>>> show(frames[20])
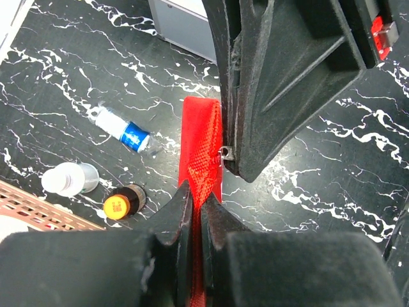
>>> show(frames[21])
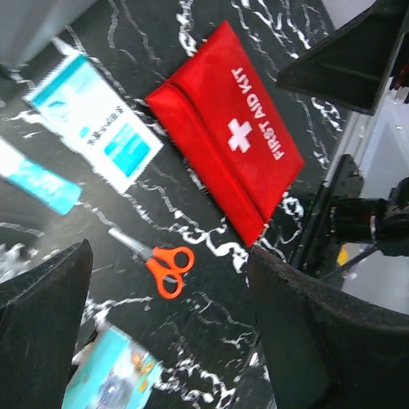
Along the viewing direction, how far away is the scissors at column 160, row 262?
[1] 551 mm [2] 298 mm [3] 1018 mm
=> 2
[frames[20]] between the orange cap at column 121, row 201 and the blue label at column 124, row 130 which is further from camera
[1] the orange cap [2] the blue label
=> 2
